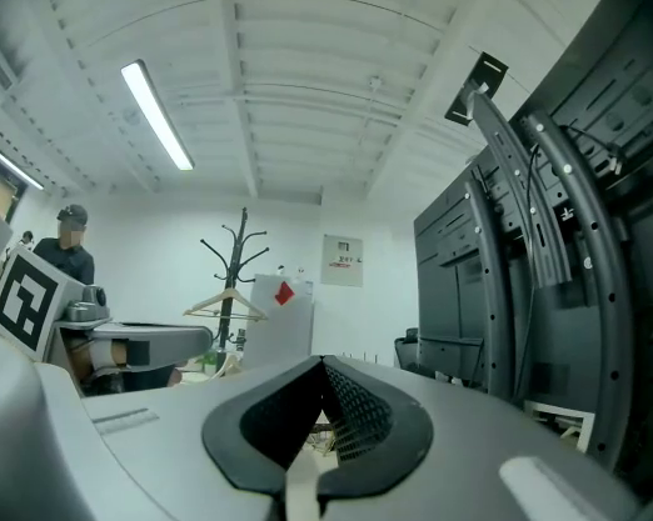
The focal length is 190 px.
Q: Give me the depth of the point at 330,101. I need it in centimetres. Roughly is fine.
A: ~137 cm
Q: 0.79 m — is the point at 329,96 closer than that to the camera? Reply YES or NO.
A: NO
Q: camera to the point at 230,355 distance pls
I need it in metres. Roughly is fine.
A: ~0.79 m
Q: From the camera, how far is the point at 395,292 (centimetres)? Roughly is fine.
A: ~211 cm
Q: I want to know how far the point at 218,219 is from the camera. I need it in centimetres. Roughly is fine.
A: ~224 cm
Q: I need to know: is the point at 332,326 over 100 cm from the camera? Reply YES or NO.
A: YES
